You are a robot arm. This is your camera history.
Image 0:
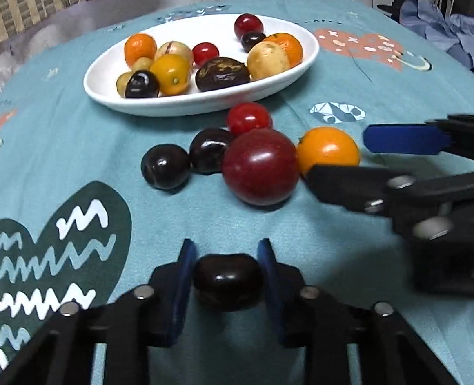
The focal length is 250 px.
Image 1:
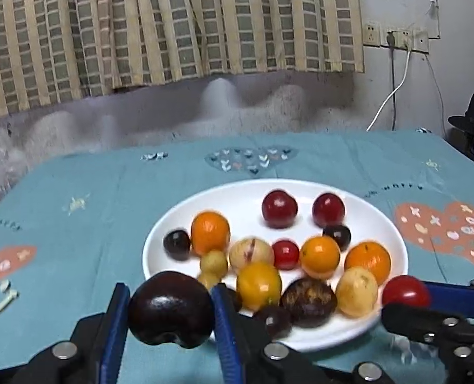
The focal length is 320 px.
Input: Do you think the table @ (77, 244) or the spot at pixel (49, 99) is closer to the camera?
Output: The table @ (77, 244)
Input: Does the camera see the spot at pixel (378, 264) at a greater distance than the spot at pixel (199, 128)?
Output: Nope
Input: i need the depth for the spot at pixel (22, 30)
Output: Roughly 32.2 in
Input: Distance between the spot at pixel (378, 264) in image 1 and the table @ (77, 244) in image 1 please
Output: Roughly 13.0 in
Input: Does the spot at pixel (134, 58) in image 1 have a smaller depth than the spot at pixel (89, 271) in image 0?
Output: Nope
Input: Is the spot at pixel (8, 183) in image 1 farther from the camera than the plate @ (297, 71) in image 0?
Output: Yep
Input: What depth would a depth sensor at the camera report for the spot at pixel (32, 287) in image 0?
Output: Roughly 4.3 in
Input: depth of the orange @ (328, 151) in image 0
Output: Roughly 5.2 in
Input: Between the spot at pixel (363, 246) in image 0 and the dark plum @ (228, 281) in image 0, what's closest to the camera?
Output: The dark plum @ (228, 281) in image 0
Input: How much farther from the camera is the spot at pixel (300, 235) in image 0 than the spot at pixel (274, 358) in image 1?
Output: 2.3 in
